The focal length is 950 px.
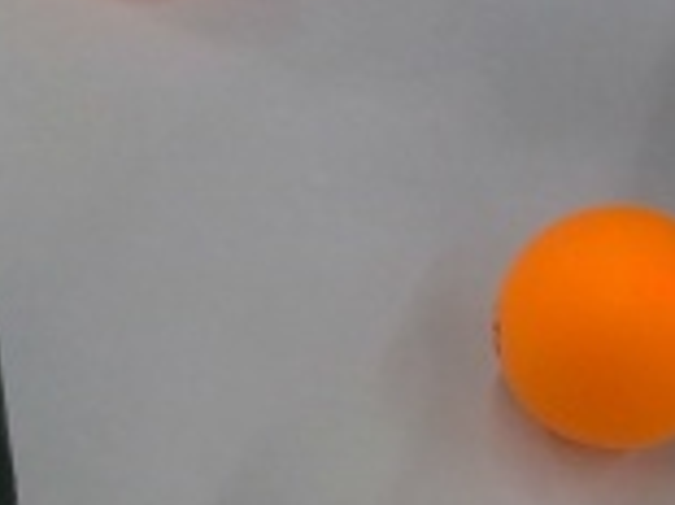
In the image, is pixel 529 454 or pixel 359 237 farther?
pixel 359 237

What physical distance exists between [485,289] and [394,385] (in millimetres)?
33

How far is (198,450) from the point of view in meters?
0.16

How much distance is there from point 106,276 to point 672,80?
164mm

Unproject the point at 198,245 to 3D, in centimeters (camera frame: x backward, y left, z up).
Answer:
(-19.0, 2.8, 0.1)

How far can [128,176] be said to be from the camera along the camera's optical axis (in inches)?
7.94

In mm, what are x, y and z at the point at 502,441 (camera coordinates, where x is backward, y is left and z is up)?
(-165, -29, -33)

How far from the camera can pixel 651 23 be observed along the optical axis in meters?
0.28

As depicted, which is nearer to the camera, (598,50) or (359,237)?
(359,237)

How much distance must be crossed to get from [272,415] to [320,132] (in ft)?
0.27

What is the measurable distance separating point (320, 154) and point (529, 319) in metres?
0.08

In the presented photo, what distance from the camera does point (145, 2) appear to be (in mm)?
251

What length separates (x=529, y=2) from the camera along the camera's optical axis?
27.8 cm

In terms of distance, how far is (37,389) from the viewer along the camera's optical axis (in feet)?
0.53

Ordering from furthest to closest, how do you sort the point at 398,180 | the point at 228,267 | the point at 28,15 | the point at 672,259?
the point at 28,15
the point at 398,180
the point at 228,267
the point at 672,259

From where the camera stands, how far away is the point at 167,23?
24.5 cm

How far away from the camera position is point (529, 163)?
0.22 m

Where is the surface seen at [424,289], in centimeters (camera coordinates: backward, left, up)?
(-18.9, -1.7, -0.8)

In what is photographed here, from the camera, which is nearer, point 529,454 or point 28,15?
point 529,454

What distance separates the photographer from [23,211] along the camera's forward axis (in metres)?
0.19

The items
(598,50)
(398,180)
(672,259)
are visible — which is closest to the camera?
(672,259)

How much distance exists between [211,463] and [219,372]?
0.02 meters
